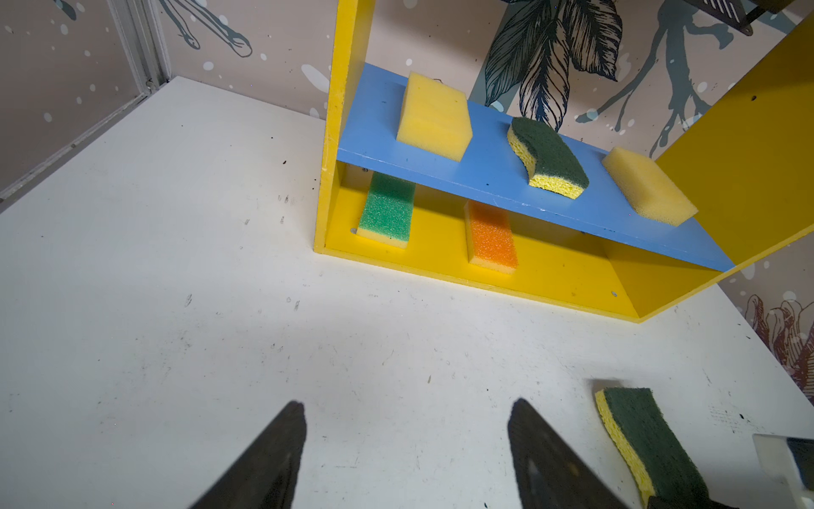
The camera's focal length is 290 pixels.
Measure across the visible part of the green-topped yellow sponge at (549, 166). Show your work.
Physical span ≈ 12.1 cm
Endpoints: (514, 118), (573, 198)
Apparent span = √((573 − 514)² + (198 − 118)²) = 99 px
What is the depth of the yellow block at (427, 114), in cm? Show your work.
Physical span ≈ 7.1 cm
Endpoints: (402, 105), (471, 129)
Apparent span = √((471 − 402)² + (129 − 105)²) = 73 px
Distance = focal length × physical span / apparent span = 290 × 7.1 / 73 = 28.2 cm
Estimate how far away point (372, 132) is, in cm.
28.2
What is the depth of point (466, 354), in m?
0.332
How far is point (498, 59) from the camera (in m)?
0.508
